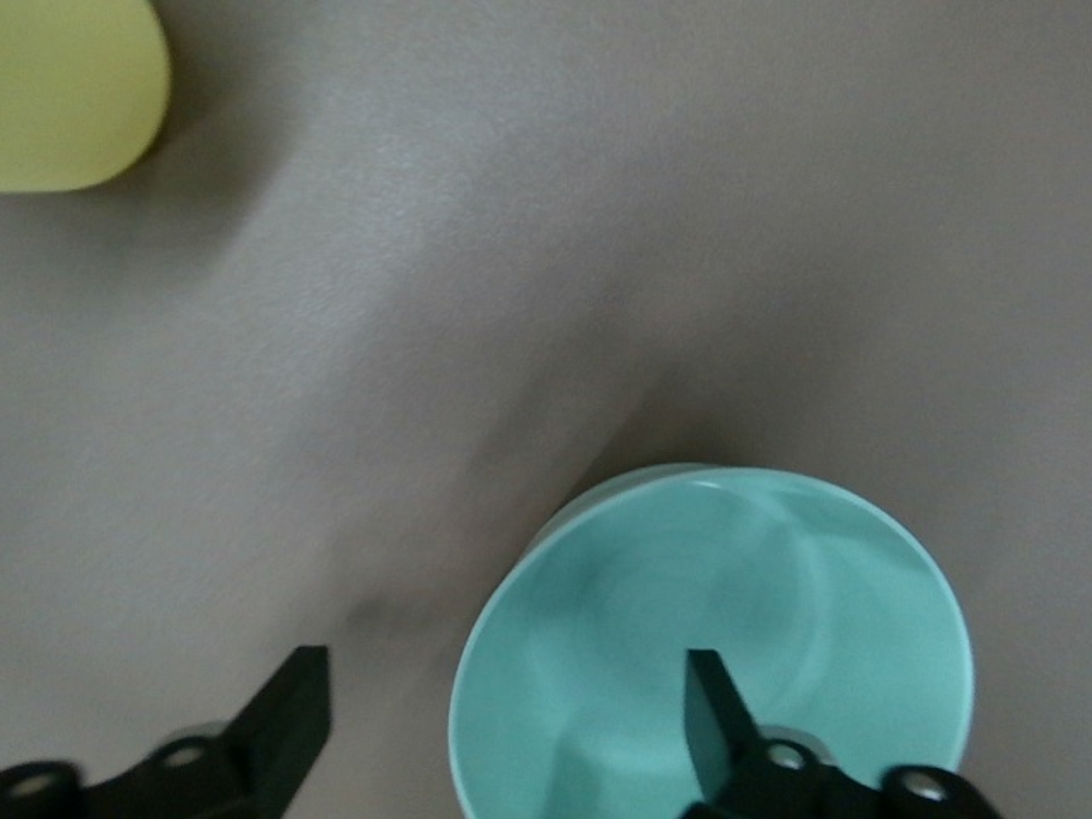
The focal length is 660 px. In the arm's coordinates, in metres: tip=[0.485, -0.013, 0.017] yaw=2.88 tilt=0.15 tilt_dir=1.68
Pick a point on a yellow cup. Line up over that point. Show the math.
Yellow cup: pixel (86, 67)
Where the gripper would land: (510, 639)
Gap right in the picture ~ -0.078 m
Gap up in the picture ~ 0.136 m
Picture right, in the arm's axes = (cos(yaw), sin(yaw)) = (cos(2.88), sin(2.88)) = (-0.966, 0.259)
Picture up, in the arm's axes = (-sin(yaw), cos(yaw)) = (-0.259, -0.966)
Move = gap right * picture right + gap up * picture up = -0.078 * (-0.966, 0.259) + 0.136 * (-0.259, -0.966) = (0.040, -0.152) m
Target = tip + move = (0.485, -0.013) + (0.040, -0.152) = (0.525, -0.165) m
Distance to move = sqrt(0.040**2 + (-0.152)**2) = 0.157 m
Already lined up (within 0.02 m)? 0.157 >= 0.02, so no
